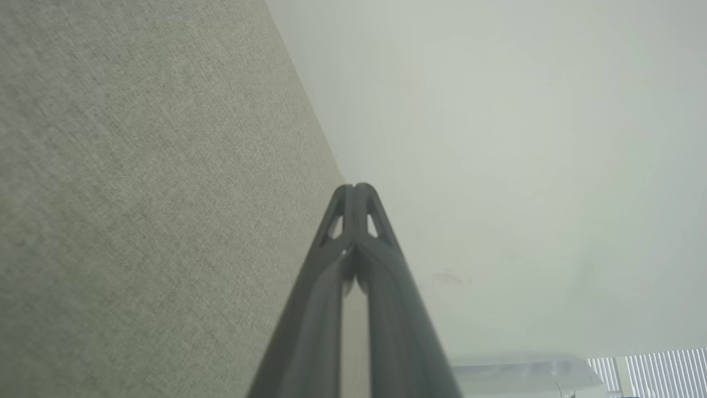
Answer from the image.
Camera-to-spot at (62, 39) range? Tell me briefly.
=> Approximately 119 millimeters.
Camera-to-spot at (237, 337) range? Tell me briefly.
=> Approximately 180 millimeters.
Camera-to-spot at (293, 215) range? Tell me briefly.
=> Approximately 241 millimeters.
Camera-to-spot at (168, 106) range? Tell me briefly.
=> Approximately 158 millimeters.
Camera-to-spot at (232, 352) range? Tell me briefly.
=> Approximately 177 millimeters.
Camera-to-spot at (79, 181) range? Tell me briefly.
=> Approximately 121 millimeters.
